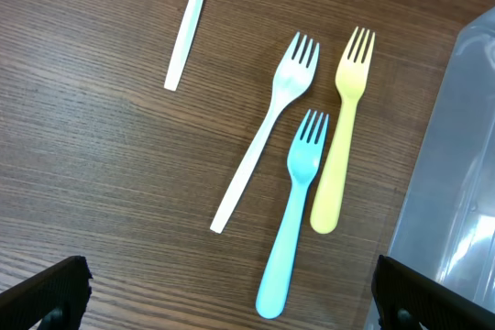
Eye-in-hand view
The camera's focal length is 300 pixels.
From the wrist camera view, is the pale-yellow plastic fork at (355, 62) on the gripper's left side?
Nope.
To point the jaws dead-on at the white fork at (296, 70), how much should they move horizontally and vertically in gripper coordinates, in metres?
Right 0.048 metres and up 0.039 metres.
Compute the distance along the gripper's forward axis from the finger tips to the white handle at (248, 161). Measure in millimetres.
Approx. 134 millimetres.
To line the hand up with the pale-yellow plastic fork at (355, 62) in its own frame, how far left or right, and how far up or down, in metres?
Right 0.098 metres and up 0.042 metres.
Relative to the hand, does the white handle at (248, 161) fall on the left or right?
Right.
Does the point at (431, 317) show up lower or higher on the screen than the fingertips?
Lower.
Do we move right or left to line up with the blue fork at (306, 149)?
Right.
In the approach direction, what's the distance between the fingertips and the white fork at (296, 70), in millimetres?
Approx. 157 millimetres.
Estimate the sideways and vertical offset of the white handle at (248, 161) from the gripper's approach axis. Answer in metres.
Right 0.013 metres and down 0.025 metres.
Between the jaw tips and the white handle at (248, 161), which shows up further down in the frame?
The jaw tips.
